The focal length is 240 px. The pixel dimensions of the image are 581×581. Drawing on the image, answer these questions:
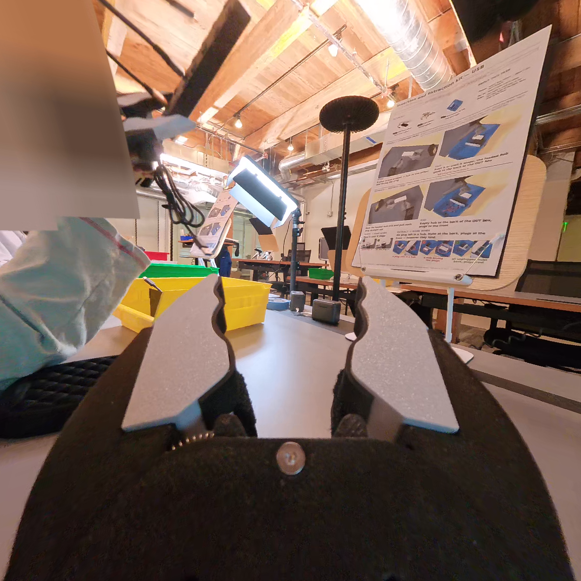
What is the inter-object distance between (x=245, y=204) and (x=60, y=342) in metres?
0.95

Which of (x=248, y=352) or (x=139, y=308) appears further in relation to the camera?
(x=139, y=308)

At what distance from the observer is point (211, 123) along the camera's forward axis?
458.5 centimetres

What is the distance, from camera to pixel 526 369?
17.89 inches

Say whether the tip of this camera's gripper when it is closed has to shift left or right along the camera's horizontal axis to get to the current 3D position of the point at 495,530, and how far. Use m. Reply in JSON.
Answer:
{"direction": "right", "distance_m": 0.036}

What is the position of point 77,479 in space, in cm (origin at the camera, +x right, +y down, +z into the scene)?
(-4.3, 3.9, 5.0)

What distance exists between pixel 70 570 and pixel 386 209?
63.3 centimetres

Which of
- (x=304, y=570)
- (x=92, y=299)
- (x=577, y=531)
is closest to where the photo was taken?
(x=304, y=570)

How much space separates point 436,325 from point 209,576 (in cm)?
293.5

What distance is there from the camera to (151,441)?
56 mm

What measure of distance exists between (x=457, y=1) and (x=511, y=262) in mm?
1980

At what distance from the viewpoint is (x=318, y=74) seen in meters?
3.34

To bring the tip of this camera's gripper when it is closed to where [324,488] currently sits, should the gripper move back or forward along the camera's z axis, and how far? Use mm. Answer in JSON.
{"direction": "back", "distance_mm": 99}

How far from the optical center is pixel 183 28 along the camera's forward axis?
109.07 inches

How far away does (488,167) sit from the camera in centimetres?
43.1

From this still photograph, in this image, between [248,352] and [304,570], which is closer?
[304,570]

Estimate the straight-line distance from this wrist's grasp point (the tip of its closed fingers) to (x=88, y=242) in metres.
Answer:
0.26

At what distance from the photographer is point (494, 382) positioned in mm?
388

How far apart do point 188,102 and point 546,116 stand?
4.75m

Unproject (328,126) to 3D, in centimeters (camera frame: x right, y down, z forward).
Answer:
(28.0, -120.0, 178.5)

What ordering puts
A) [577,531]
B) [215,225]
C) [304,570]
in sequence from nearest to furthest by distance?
[304,570] < [577,531] < [215,225]

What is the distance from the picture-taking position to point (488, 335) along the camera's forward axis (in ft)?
5.40

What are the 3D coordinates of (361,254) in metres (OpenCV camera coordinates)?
(0.172, -0.087, 0.591)

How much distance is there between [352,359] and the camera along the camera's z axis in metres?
0.08

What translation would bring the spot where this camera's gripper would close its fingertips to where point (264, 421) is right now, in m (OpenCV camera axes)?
(-0.027, 0.145, 0.110)

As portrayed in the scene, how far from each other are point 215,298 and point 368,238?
545 mm

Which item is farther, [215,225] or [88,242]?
[215,225]
